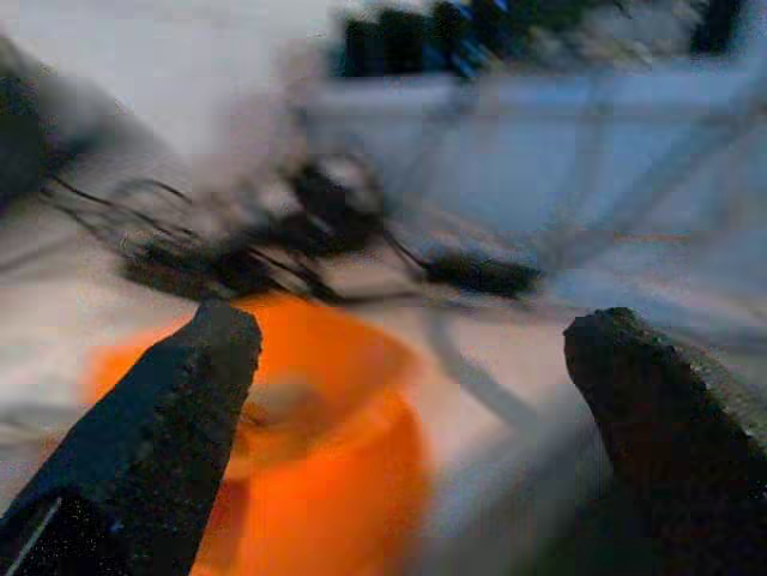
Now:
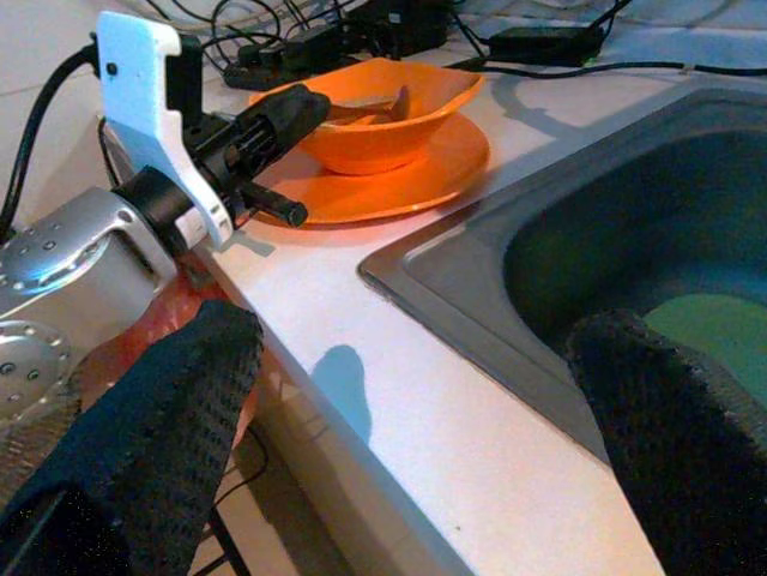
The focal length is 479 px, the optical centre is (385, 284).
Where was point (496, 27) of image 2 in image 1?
[429, 244]
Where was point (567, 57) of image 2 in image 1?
[505, 293]
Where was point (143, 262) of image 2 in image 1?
out of view
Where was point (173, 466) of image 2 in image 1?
on the gripper
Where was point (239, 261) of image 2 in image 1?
out of view
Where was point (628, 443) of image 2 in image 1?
on the gripper
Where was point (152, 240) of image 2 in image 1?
out of view
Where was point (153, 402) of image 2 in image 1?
on the gripper
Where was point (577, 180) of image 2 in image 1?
[544, 514]
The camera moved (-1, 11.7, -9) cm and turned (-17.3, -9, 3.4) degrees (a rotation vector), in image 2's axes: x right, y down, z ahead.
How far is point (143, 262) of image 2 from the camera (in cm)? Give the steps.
In image 1: out of view, so can't triangulate
Depth ≈ 23.5 cm
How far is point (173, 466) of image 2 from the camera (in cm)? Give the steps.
In image 1: it moves with the camera, so can't triangulate
Depth ≈ 6.5 cm
